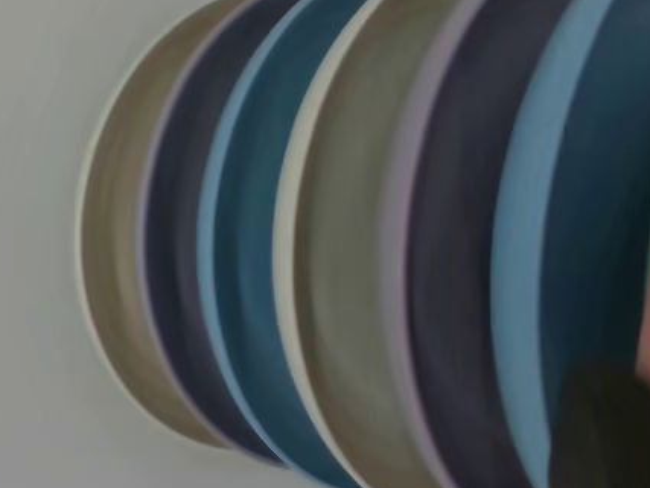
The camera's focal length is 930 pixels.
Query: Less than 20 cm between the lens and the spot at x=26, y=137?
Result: no
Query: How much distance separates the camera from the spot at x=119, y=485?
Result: around 43.4 cm
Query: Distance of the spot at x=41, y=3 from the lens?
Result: around 41.0 cm
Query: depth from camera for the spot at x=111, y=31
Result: around 43.3 cm
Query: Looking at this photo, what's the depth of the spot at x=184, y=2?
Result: around 46.2 cm
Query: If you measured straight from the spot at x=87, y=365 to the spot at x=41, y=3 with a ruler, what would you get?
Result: around 16.5 cm
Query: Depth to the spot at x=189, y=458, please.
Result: around 45.8 cm
